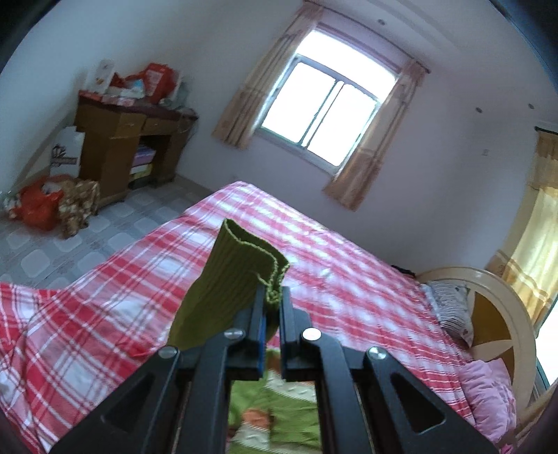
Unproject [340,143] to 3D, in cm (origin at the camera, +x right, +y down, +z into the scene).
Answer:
(71.0, -100.9, 200.9)

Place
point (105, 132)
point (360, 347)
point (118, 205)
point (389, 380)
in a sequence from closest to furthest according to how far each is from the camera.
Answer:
point (389, 380)
point (360, 347)
point (105, 132)
point (118, 205)

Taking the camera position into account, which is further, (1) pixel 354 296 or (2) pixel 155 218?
(2) pixel 155 218

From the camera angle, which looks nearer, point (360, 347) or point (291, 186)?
point (360, 347)

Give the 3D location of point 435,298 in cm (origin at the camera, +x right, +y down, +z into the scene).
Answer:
(122.5, 44.9, 121.7)

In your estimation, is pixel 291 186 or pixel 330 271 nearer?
pixel 330 271

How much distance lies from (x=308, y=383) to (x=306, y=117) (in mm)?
2234

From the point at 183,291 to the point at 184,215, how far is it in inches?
14.33

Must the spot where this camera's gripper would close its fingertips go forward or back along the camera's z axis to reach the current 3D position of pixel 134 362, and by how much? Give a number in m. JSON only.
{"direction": "forward", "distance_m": 0.105}

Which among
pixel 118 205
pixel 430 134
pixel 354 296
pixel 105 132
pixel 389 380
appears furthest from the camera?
pixel 430 134

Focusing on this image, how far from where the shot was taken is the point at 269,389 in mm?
321

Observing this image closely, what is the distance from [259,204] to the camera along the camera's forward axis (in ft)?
3.698

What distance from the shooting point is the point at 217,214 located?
80.0 cm

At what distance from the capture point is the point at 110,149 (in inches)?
38.87

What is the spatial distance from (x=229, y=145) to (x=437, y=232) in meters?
2.459

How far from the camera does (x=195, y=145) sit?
6.649 ft

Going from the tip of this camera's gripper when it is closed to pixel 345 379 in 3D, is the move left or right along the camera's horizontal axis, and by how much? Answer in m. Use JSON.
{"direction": "right", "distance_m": 0.024}

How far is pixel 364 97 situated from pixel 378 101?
0.541ft

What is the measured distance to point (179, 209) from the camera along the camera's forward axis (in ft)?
5.869

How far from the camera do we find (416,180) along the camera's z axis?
6.273 feet

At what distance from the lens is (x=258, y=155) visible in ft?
6.709

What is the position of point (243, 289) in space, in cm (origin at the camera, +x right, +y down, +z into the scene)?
(-2.0, 3.4, 14.0)

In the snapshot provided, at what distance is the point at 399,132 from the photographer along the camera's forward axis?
68.55 inches

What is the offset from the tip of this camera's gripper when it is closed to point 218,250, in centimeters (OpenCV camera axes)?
(-3.7, -2.7, 1.1)

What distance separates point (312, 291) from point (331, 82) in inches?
85.09

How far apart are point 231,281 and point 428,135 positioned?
102.88 inches

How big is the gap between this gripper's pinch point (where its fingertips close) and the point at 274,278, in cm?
1.1
